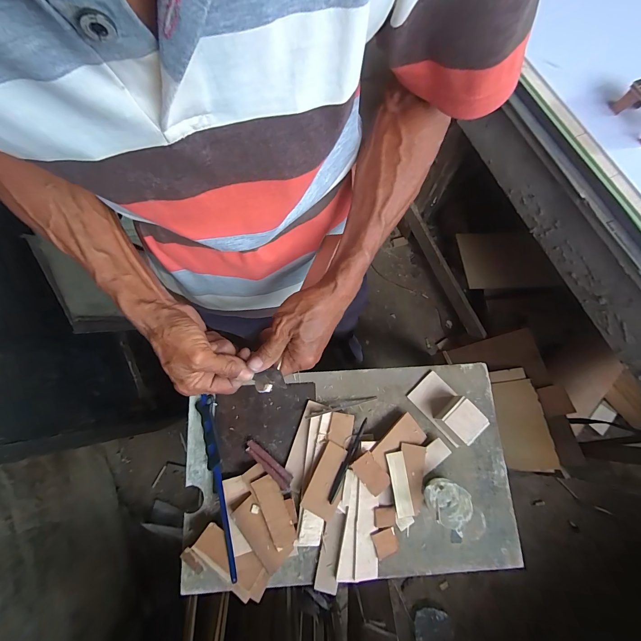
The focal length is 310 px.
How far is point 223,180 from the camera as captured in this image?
232 mm

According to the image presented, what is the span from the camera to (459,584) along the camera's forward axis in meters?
1.009

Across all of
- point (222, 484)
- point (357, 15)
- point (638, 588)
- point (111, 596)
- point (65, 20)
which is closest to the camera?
point (65, 20)

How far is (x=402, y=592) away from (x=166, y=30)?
1.335 meters

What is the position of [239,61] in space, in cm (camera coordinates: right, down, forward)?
(-4.1, -13.3, 16.0)

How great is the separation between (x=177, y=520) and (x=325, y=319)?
40.01 inches

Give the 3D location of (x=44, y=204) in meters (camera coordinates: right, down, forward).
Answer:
(-0.246, -0.104, 0.278)

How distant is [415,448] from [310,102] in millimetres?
541

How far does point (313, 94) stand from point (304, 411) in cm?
49.3

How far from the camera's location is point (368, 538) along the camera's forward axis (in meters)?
0.517

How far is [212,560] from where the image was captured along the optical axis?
483 millimetres

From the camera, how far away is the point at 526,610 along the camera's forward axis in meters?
0.962

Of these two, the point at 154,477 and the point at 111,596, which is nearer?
the point at 111,596

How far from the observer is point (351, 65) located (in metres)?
0.175

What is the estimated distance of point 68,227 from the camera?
285 millimetres

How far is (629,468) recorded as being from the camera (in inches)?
29.63

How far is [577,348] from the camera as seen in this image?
120.7 centimetres

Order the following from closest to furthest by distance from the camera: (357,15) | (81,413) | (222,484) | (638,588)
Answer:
(357,15) → (222,484) → (81,413) → (638,588)

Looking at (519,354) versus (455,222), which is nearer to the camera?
(519,354)

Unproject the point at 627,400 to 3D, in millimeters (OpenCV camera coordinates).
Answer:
(1124, 293, 1140)

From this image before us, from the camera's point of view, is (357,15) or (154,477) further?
(154,477)

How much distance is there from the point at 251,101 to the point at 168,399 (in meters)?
0.940

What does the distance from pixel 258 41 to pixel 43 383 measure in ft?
2.180
